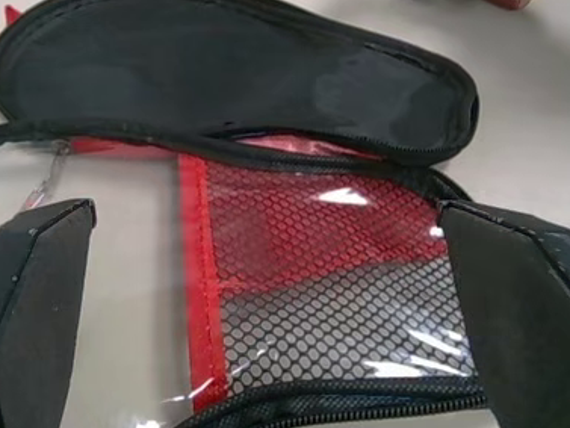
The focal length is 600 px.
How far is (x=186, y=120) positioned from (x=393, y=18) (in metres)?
0.17

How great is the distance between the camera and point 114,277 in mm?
226

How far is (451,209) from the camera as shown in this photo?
0.11 metres

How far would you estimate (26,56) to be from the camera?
33.2cm

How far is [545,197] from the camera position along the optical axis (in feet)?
0.88

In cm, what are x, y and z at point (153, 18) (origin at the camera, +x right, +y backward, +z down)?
(-8.5, -37.5, -12.7)

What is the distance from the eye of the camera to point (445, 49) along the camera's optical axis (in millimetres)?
358

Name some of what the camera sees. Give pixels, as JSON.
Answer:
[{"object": "mesh pocket", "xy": [342, 272]}]

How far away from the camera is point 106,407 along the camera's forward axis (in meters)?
0.19

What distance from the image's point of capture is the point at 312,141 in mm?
265

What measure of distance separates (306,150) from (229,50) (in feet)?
0.38

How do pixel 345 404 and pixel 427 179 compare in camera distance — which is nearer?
pixel 345 404

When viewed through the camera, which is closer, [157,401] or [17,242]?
[17,242]

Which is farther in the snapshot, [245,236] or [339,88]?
[339,88]

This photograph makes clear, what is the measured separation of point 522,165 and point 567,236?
21.5 centimetres

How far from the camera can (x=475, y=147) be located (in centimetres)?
28.9

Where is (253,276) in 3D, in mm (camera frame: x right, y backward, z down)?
(-12, -215, 22)
